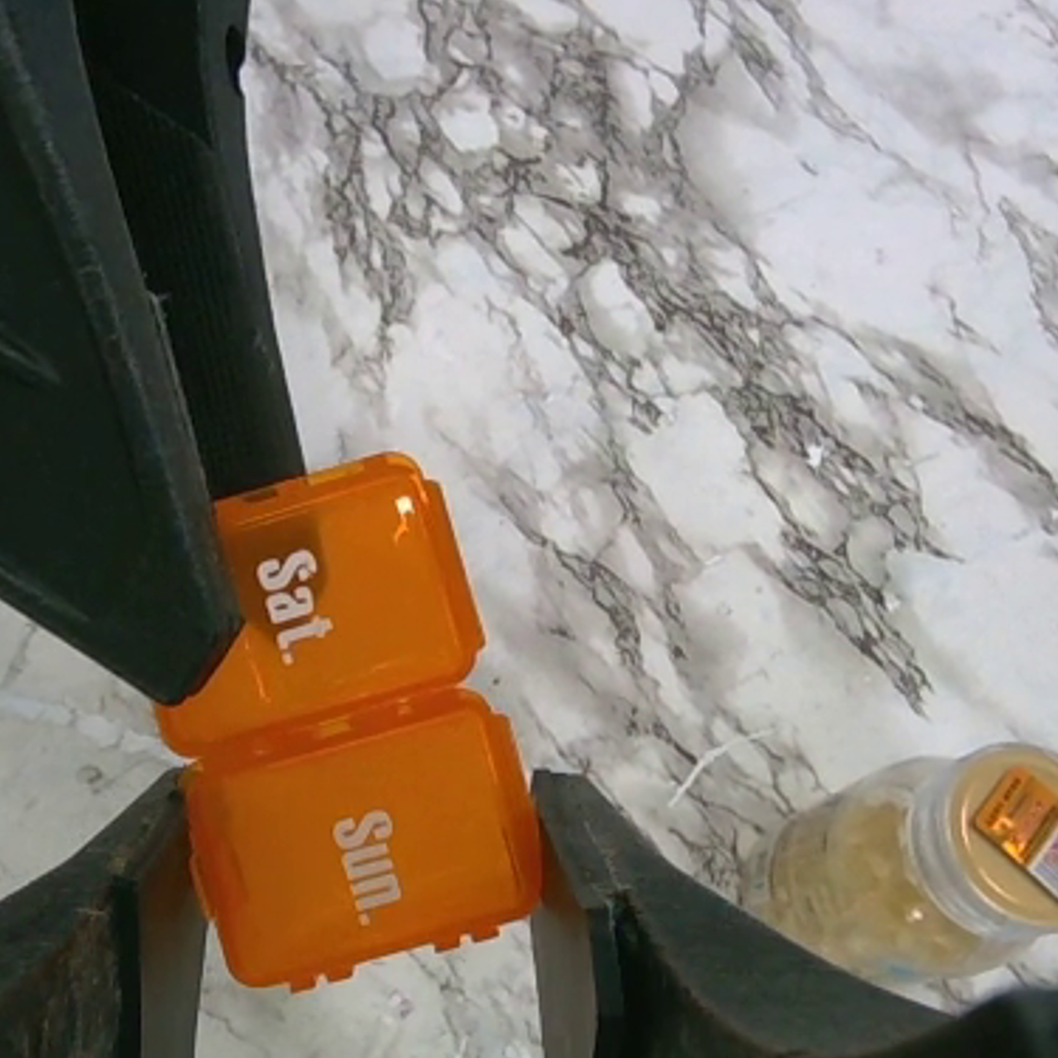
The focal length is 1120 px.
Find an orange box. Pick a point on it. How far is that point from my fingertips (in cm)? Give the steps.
Where the fingertips would meet: pixel (374, 790), depth ≈ 14.9 cm
Orange box: pixel (368, 844), depth ≈ 12.8 cm
Ahead = object depth − fingertip depth = 12.8 − 14.9 = -2.1 cm
Right of the fingertips ≈ 0.0 cm
Down from the fingertips ≈ 0.4 cm
Total distance = √(ahead² + right² + down²) = √((-2.1)² + 0.0² + 0.4²) = 2.1 cm
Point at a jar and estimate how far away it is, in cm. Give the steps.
Location: (943, 861)
Edge pixels: (885, 771), (983, 968)
Apparent size = √((983 − 885)² + (968 − 771)²) = 220 px
True size ≈ 4.6 cm
Depth = focal length × true size ÷ apparent size = 1120 × 4.6 ÷ 220 = 23.4 cm
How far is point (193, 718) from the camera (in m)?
0.131
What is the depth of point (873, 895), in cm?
24.8
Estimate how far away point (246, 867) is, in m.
0.128
